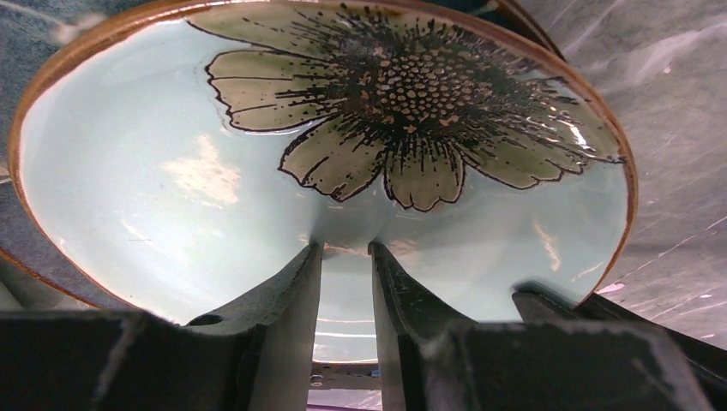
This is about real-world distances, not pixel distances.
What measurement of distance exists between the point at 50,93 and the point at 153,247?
0.07 metres

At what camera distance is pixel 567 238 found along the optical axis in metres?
0.13

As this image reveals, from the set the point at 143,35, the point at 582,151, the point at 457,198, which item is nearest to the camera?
the point at 143,35

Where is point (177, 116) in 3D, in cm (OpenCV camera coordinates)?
(-4.8, -2.4, 9.6)

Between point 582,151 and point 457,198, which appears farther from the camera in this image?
point 457,198

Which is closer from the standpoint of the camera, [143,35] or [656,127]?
[143,35]

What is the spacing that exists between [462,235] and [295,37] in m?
0.09

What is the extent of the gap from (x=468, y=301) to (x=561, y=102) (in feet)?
0.35

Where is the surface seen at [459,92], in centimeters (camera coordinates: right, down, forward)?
(2.3, -2.8, 8.9)

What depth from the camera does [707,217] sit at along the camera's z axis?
7.13 inches

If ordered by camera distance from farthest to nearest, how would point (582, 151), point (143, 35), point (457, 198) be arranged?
point (457, 198) → point (582, 151) → point (143, 35)

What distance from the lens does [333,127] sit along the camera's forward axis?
0.10 metres

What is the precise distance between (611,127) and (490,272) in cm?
7.6

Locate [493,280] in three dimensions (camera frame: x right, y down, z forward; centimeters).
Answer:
(5.5, 3.1, 15.6)

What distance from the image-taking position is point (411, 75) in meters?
0.09

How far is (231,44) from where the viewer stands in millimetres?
78

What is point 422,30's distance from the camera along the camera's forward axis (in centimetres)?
7.7

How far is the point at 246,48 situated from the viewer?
0.260ft

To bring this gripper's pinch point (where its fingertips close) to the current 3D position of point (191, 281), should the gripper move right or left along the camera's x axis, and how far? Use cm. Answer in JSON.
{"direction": "left", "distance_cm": 6.5}

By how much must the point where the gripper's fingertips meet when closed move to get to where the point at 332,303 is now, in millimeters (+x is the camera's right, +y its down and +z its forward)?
(-8, 28, 26)

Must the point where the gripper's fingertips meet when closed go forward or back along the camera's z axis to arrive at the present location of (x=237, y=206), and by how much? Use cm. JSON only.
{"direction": "back", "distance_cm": 2.4}

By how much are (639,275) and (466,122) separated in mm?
205

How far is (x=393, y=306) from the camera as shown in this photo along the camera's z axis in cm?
8.3

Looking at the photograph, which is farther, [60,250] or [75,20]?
[60,250]

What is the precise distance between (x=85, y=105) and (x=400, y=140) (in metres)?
0.08

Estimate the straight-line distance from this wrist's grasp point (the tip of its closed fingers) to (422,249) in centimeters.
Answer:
3.0

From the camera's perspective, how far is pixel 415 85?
88 mm
